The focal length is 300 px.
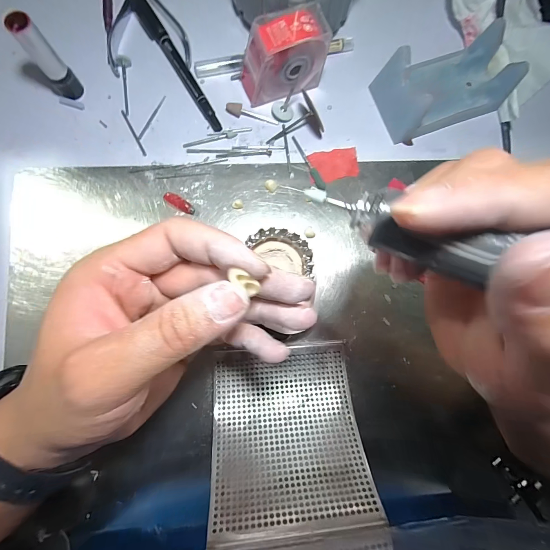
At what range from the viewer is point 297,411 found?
208mm

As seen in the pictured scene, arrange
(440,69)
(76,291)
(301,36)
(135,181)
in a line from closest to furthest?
(76,291) → (301,36) → (135,181) → (440,69)

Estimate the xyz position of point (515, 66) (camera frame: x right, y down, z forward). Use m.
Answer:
(0.193, -0.167, 0.237)

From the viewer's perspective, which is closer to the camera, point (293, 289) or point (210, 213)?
point (293, 289)

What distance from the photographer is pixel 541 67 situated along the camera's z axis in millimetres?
277

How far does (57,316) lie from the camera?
123 millimetres

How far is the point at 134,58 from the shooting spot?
0.25m

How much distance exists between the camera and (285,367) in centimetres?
21.9

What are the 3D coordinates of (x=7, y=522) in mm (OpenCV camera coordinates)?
(-148, 137, 163)

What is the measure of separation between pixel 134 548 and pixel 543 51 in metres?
0.55

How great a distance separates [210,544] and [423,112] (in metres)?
0.32

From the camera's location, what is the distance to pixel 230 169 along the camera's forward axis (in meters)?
0.25

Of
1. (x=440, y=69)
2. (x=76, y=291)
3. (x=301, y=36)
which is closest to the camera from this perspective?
(x=76, y=291)

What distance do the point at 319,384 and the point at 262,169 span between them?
0.18m

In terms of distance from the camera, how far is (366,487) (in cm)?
17.7

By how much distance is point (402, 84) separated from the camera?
0.767 feet

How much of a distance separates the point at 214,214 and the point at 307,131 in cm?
11.0

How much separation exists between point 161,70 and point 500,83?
287 millimetres

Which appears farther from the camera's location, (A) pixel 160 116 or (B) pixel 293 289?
(A) pixel 160 116

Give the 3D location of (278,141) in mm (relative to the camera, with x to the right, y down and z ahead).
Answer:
(3, -114, 252)

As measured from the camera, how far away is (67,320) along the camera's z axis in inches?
4.82

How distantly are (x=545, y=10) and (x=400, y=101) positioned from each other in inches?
8.09

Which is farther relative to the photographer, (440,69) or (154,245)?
(440,69)
